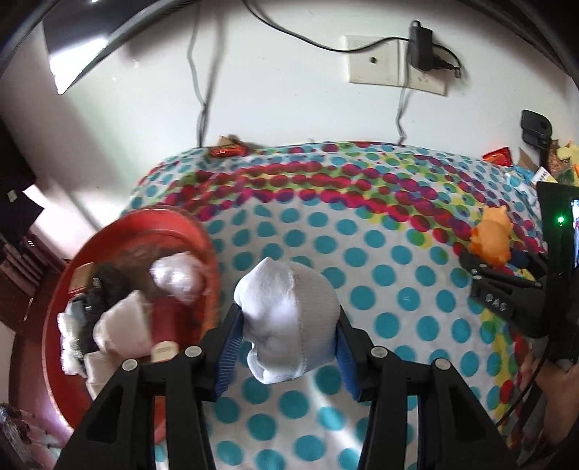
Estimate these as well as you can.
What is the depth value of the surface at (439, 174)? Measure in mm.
279 mm
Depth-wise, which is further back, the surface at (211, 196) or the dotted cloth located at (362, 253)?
the surface at (211, 196)
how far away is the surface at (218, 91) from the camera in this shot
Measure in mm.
304 mm
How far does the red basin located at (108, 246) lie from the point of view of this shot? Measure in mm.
283 mm
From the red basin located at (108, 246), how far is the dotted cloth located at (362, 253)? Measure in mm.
379 mm
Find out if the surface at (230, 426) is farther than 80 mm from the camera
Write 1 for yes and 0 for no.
1
